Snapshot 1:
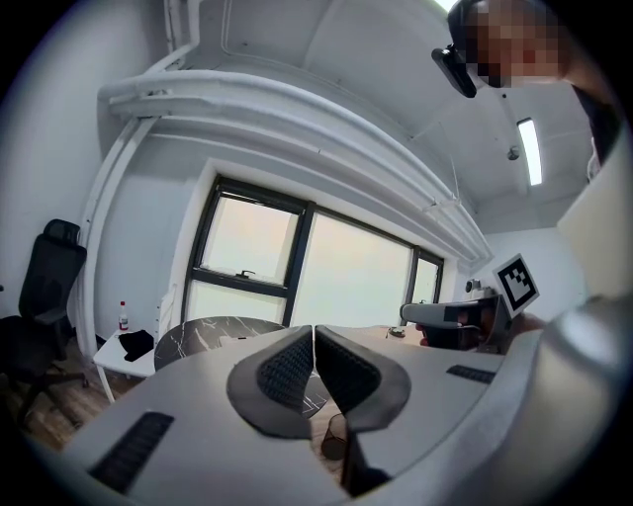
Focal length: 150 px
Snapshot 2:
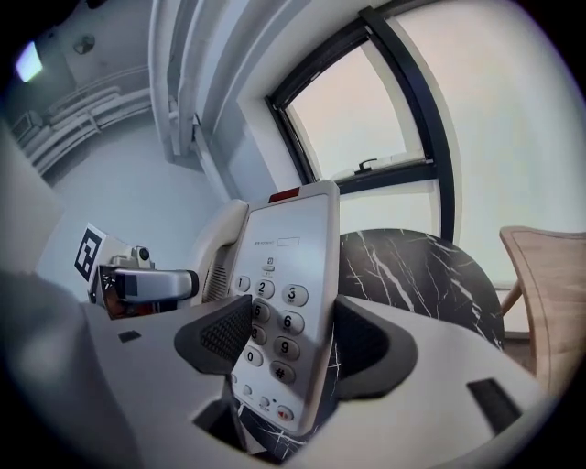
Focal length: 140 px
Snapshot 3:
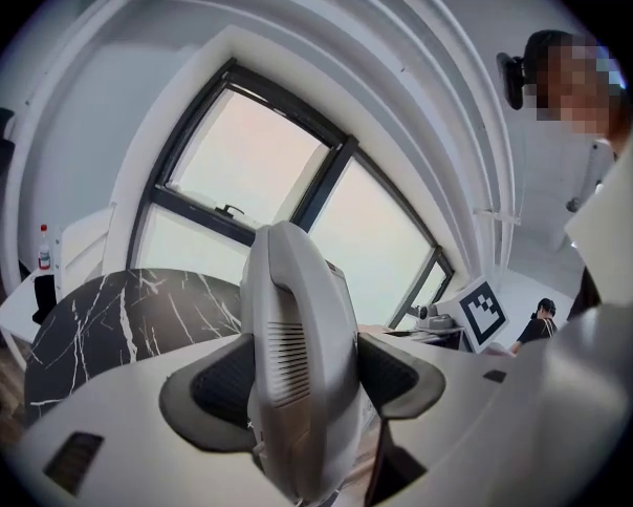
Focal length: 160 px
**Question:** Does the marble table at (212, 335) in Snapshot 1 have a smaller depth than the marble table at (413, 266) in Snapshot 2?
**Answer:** no

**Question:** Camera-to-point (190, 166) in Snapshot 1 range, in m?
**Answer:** 0.83m

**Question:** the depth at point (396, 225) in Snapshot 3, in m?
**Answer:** 1.41m

